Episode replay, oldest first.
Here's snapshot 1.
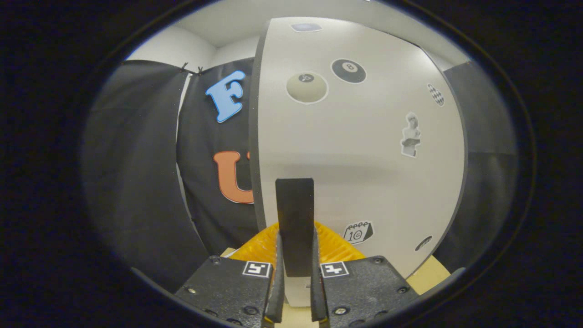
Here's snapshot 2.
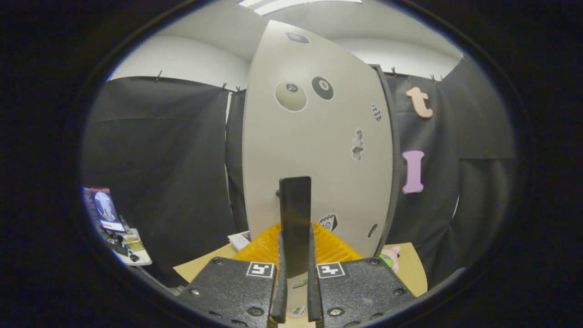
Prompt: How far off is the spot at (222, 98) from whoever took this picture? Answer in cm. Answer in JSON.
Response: {"estimate_cm": 102.4}

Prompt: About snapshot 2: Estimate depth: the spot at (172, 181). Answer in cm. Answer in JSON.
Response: {"estimate_cm": 73.8}

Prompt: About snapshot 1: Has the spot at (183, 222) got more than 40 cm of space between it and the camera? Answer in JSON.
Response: {"estimate": true}

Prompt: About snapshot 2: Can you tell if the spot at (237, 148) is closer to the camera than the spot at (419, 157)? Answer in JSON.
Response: {"estimate": false}

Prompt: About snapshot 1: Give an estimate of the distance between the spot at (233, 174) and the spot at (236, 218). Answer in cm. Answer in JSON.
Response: {"estimate_cm": 27.0}

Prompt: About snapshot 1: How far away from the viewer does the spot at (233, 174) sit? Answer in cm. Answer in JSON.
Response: {"estimate_cm": 67.1}

